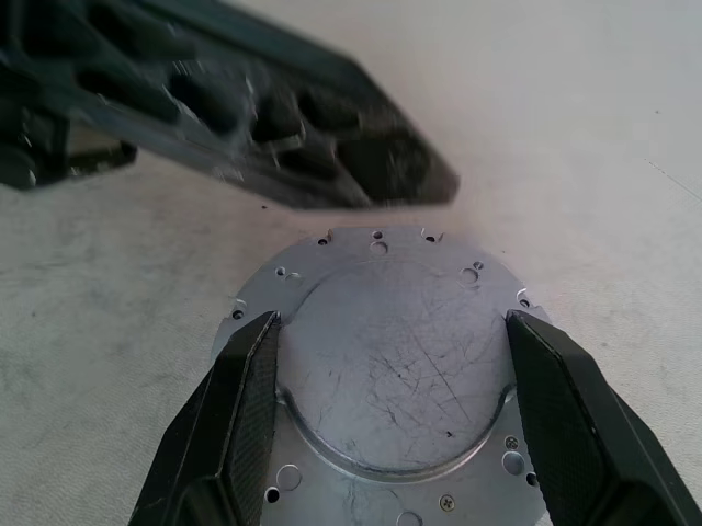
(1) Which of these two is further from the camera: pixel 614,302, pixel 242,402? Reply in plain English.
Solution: Pixel 614,302 lies farther out.
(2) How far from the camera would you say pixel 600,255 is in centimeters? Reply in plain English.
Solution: Around 15.4 centimeters.
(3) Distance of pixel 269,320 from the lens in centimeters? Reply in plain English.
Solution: About 9.9 centimeters.
